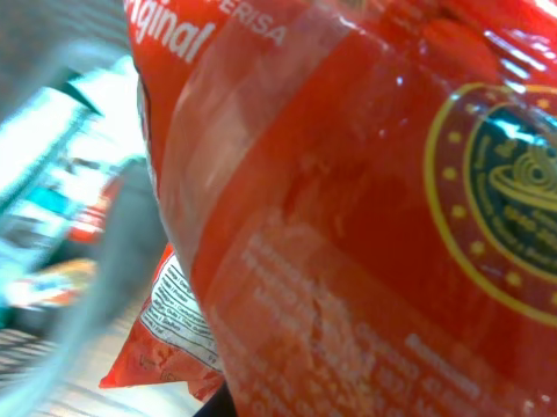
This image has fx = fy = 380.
The surface at (x=34, y=306) and the surface at (x=48, y=87): distance in m?
The distance is about 0.265 meters.
Please verify whether the lens is less than 0.6 meters from the surface at (x=113, y=172). Write 1 for yes and 0 for no.
1
what depth is the surface at (x=71, y=180) at
In m, please.
Its depth is about 0.444 meters.
Of the two, the surface at (x=34, y=306) and the surface at (x=48, y=87), which is closest to the camera?
The surface at (x=34, y=306) is closer.
Can you estimate how far the surface at (x=113, y=172) is from the surface at (x=121, y=49) in m?
They're about 0.175 meters apart.
Give the depth of the surface at (x=121, y=49) relative to the camera. In m, please.
0.506 meters from the camera.
depth check: the surface at (x=4, y=122) beyond the surface at (x=76, y=285)? Write 1 for yes and 0 for no.
1
